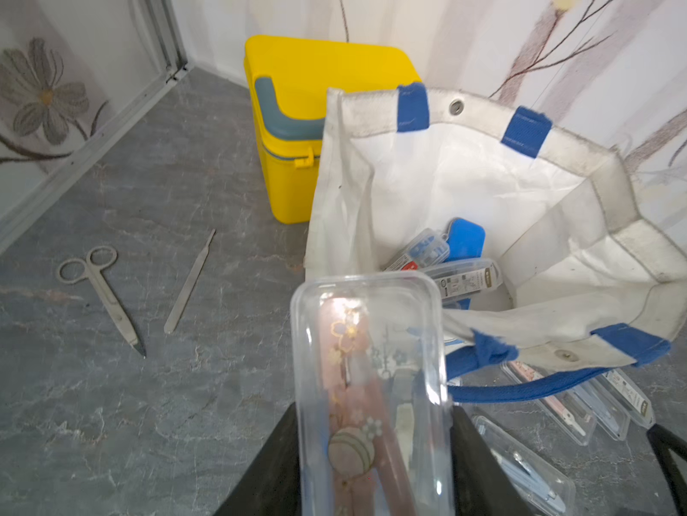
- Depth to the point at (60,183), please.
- about 37 centimeters
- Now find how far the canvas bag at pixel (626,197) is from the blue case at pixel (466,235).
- about 16 centimeters
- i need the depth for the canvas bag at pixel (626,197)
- about 22 centimeters
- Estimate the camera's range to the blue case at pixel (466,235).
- about 36 centimeters
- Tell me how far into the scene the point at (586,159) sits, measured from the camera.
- about 24 centimeters
